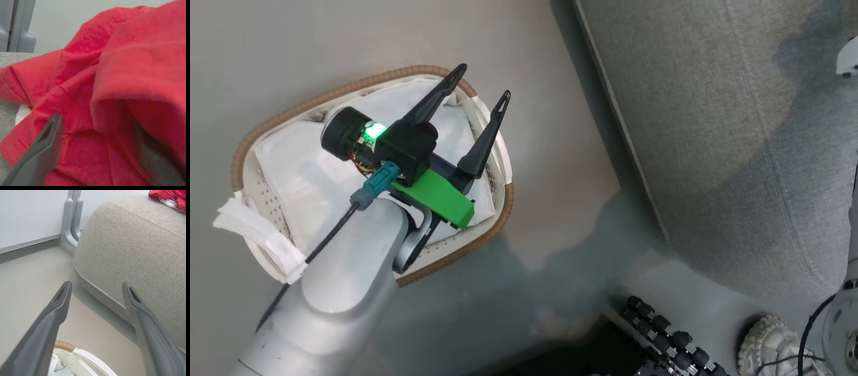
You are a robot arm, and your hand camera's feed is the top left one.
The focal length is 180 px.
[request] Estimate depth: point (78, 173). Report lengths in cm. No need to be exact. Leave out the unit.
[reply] 10
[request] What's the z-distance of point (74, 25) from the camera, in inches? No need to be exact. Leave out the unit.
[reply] 20
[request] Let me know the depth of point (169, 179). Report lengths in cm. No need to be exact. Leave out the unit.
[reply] 7
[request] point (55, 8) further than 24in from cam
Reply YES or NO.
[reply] NO
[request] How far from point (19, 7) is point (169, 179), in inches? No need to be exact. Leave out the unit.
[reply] 18
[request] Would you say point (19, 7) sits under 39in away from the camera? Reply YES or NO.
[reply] YES
